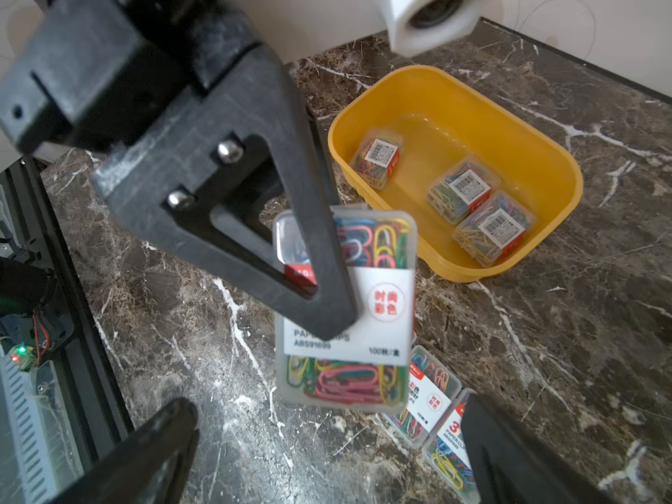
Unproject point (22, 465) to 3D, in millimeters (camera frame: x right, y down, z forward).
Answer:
(-366, 232, 321)

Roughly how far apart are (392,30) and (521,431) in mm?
127

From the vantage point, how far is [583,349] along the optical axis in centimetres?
27.2

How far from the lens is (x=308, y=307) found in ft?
0.294

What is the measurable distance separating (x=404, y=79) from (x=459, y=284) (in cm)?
24.4

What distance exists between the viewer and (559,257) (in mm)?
304

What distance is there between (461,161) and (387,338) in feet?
0.997

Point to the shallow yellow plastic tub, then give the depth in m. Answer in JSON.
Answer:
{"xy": [443, 74], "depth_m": 0.332}

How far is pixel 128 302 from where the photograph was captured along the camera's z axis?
378 millimetres

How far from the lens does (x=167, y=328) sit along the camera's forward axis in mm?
354

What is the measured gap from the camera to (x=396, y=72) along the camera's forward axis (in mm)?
347

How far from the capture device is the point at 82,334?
14.59 inches

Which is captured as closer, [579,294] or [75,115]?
[75,115]

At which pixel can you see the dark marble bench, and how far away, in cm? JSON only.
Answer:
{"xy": [583, 349], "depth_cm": 27.2}

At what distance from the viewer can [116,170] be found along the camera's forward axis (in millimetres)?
83

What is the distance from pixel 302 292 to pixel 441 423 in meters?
0.227

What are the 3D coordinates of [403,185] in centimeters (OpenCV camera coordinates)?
(8.6, -8.0, 36.2)

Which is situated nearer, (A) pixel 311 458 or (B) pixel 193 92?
(B) pixel 193 92

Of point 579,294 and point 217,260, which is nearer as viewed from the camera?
point 217,260
